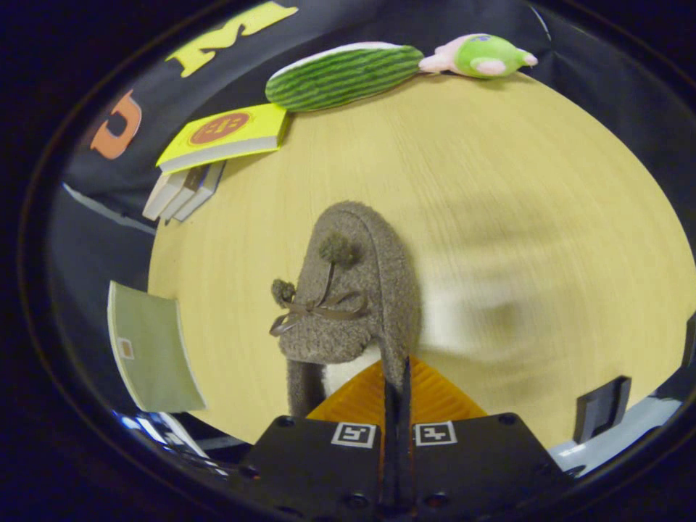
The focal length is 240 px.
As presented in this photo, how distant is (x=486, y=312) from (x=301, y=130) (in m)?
0.431

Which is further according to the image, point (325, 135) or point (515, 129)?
point (325, 135)

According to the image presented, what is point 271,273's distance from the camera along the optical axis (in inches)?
11.17

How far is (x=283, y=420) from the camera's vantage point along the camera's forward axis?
70 mm

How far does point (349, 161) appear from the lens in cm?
27.9

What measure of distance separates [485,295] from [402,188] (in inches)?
5.74

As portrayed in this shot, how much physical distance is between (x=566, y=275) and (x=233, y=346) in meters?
0.402

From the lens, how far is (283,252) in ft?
0.931

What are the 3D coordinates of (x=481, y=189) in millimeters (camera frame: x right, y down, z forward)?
(120, -79, 187)

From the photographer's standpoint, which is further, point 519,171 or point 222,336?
point 222,336

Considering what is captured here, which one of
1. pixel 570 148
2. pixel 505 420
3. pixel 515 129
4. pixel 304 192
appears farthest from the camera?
pixel 304 192

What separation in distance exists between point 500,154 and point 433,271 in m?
0.164

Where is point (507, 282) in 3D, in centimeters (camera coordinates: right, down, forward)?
(12.2, 1.8, 15.3)

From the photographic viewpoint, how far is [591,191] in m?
0.127

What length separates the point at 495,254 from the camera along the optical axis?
165mm

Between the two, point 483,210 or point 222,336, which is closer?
point 483,210

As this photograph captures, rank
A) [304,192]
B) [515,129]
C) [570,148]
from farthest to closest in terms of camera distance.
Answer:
1. [304,192]
2. [515,129]
3. [570,148]

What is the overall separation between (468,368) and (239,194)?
1.482ft

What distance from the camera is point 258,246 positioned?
313mm

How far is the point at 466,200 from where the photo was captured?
0.191m

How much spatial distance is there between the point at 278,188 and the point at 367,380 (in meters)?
0.315

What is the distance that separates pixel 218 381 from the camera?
1.005ft

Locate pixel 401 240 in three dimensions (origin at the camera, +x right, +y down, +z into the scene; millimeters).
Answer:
(48, -22, 210)
